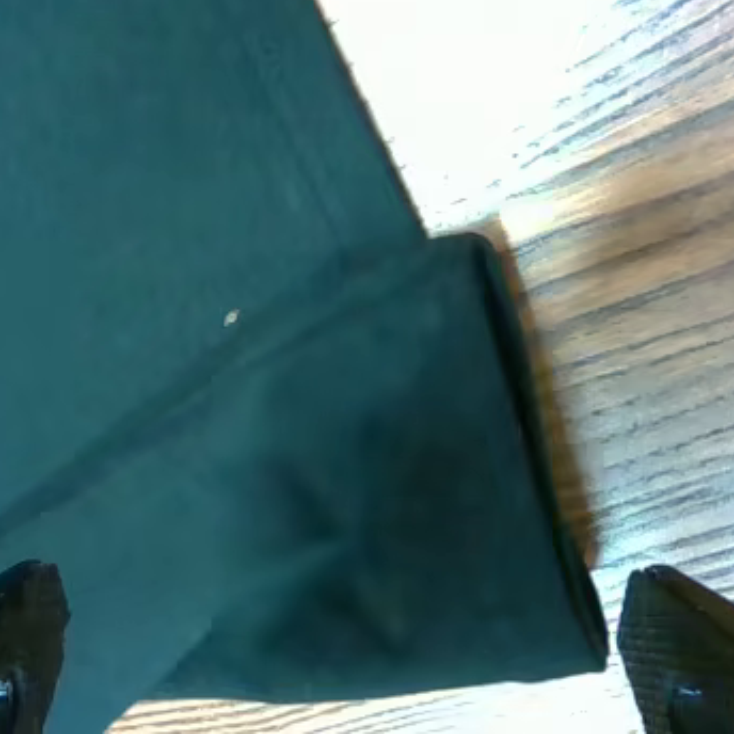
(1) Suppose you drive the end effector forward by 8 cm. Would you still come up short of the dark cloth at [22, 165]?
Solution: yes
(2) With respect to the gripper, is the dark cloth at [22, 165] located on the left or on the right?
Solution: left
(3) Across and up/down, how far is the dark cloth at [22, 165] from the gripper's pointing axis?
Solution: left 7.9 cm, up 4.1 cm
